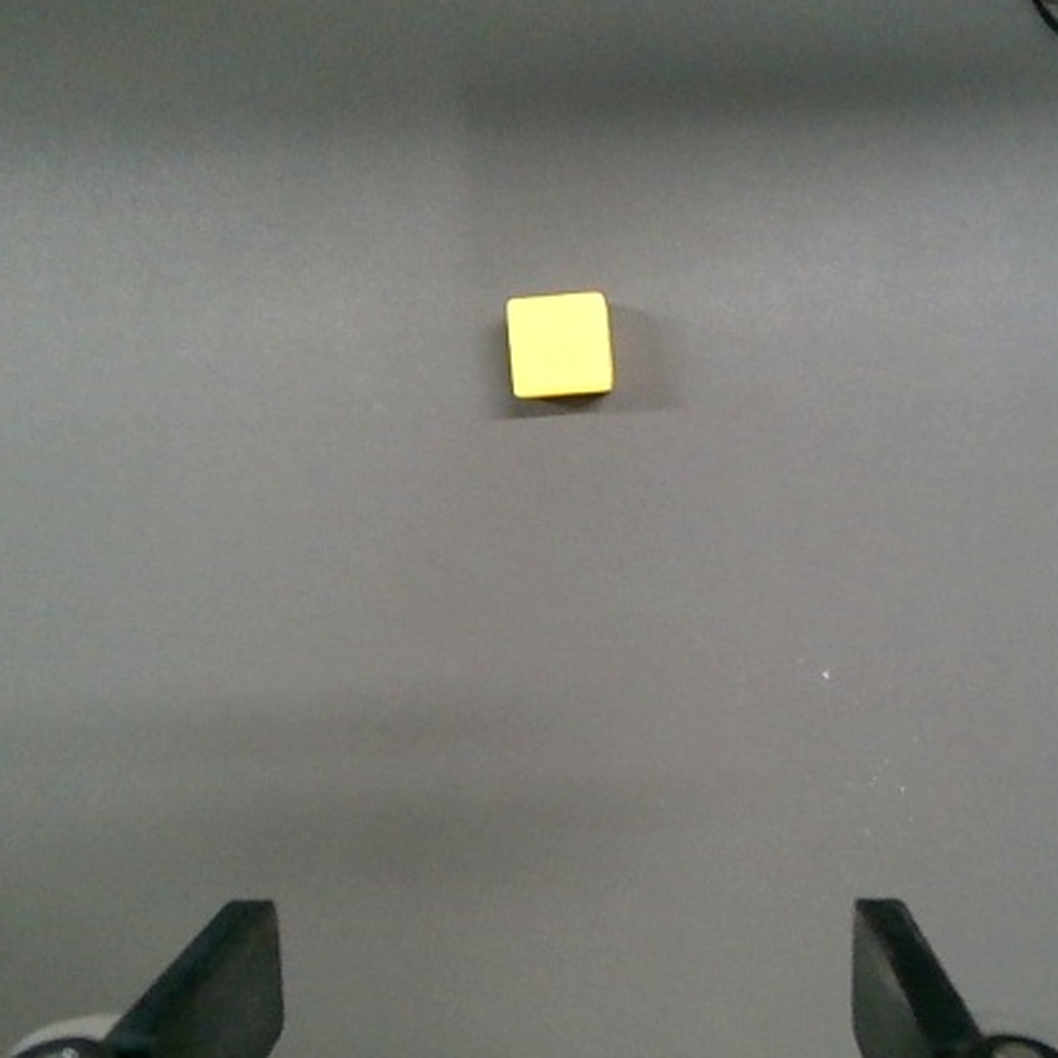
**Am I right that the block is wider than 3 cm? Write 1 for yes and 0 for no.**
1

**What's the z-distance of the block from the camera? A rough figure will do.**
50 cm

